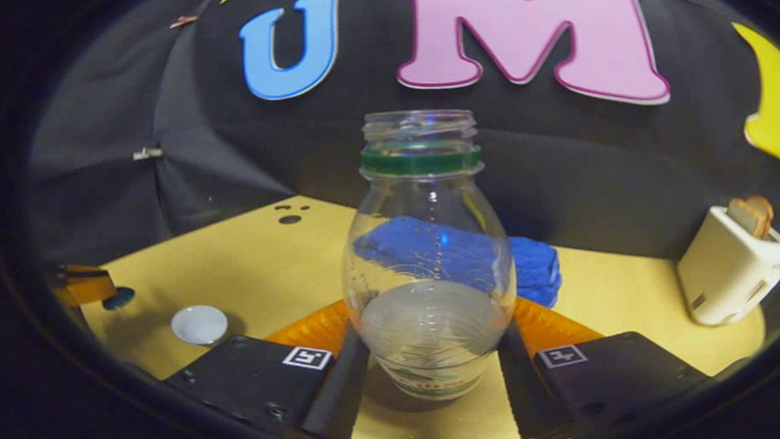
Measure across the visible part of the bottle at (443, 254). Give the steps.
Actual span ~ 6.0 cm
Opposite edges: (344, 258), (511, 252)
Span in the image = sqrt((511 - 344)**2 + (258 - 252)**2) = 167 px
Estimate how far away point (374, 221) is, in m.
0.091
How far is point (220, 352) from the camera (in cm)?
6.5
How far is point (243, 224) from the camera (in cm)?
61.2
